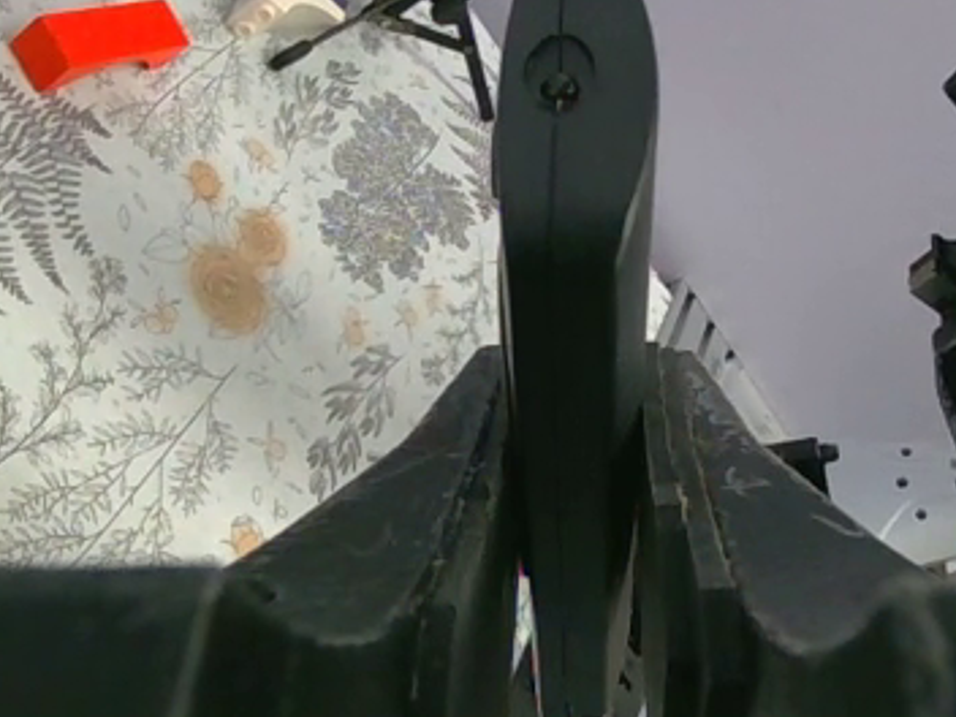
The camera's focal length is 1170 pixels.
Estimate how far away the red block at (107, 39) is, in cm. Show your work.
Actual size ≈ 7.5 cm
Endpoints: (19, 59), (181, 23)
Size in pixels = √((181 − 19)² + (59 − 23)²) = 166 px
Depth = focal length × actual size ÷ size in pixels = 1170 × 7.5 ÷ 166 = 52.9 cm
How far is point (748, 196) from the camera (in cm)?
89.2
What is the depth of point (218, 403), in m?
0.501
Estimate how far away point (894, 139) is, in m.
0.844
